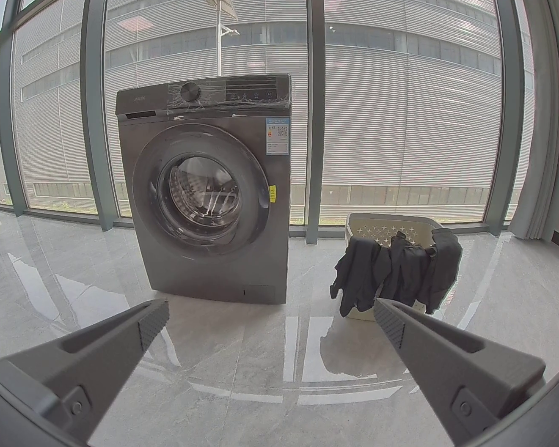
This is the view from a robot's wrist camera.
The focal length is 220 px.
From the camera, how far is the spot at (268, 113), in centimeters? around 56.7 cm
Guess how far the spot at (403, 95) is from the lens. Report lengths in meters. around 1.085 m
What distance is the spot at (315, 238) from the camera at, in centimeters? around 133.0 cm
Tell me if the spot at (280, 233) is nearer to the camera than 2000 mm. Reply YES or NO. YES
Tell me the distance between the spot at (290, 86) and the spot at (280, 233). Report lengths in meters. around 0.456 m
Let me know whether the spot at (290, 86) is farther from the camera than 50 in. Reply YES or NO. NO
